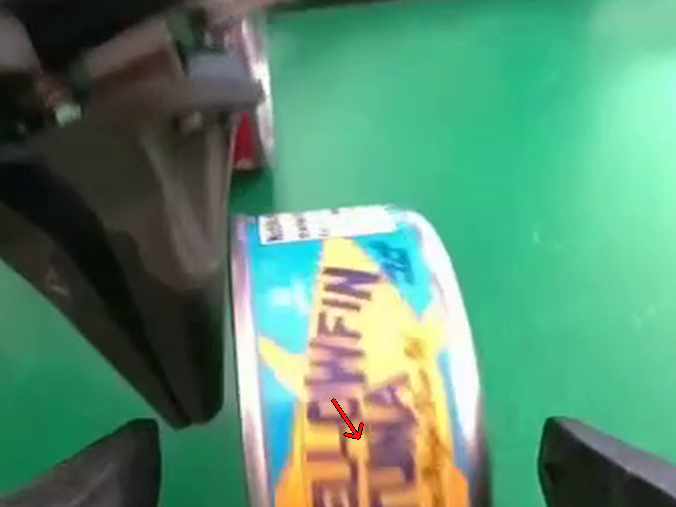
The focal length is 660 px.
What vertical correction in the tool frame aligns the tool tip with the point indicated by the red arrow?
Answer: up 0.3 inches
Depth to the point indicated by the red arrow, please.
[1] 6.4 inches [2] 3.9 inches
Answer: [2]
